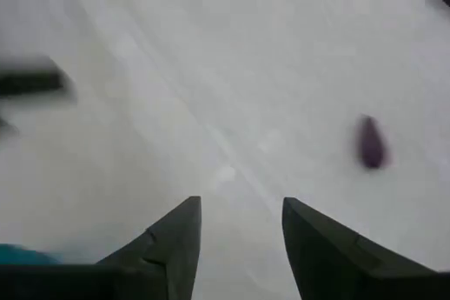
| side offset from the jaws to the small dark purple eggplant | right by 6.4 inches |
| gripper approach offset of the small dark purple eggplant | 8.0 inches |
